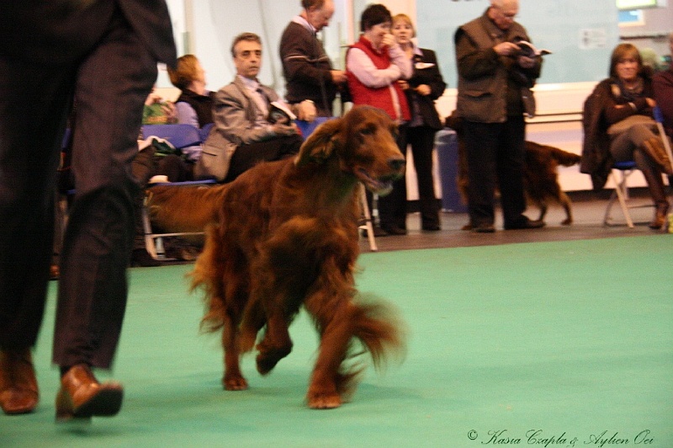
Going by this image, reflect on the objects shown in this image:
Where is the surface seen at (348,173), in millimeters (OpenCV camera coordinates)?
(38, -161, 5568)

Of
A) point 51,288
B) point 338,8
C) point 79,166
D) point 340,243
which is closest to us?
point 79,166

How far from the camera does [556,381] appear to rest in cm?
536

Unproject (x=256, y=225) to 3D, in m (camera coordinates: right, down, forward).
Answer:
(-0.26, 0.00, 5.76)

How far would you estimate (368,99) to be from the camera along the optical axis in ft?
46.0

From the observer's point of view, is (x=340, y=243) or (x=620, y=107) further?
(x=620, y=107)

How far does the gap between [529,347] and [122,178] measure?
2.41 metres

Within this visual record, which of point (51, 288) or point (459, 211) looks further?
point (459, 211)

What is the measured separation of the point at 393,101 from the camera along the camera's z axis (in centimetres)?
1428

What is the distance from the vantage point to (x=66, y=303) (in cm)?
445

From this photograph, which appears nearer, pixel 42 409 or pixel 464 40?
pixel 42 409

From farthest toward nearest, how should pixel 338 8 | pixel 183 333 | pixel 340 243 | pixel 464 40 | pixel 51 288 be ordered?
1. pixel 338 8
2. pixel 464 40
3. pixel 51 288
4. pixel 183 333
5. pixel 340 243

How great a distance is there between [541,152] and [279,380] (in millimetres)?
10294

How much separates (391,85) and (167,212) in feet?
26.5

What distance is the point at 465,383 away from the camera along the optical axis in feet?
17.8

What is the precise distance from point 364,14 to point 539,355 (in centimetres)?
838

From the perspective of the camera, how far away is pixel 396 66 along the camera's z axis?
14.2m

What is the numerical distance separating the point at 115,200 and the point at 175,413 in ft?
2.66

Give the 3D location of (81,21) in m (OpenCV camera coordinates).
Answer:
(-0.64, -0.51, 4.43)

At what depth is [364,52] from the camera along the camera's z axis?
14.1m

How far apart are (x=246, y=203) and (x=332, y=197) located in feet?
1.58

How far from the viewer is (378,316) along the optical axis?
5322 mm

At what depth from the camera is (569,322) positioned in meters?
7.38
